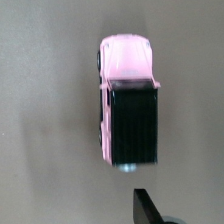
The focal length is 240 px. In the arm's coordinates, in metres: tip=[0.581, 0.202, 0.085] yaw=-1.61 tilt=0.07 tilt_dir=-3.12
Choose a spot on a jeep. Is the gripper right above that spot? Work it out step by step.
Jeep: pixel (129, 107)
Spot straight below the gripper: (69, 148)
Gap right in the image ≈ 0.049 m
Gap up in the image ≈ 0.055 m
Image right, in the arm's axes = (cos(yaw), sin(yaw)) = (cos(-1.61), sin(-1.61)) = (-0.039, -0.999)
Image up, in the arm's axes = (-sin(yaw), cos(yaw)) = (0.999, -0.039)
Move = gap right × image right + gap up × image up = 0.049 × (-0.039, -0.999) + 0.055 × (0.999, -0.039) = (0.053, -0.051) m
Goal = tip + move = (0.581, 0.202) + (0.053, -0.051) = (0.634, 0.151) m
Length of the move = √(0.053² + (-0.051)²) = 0.074 m
Lined up (within 0.02 m)? 0.074 ≥ 0.02, so no
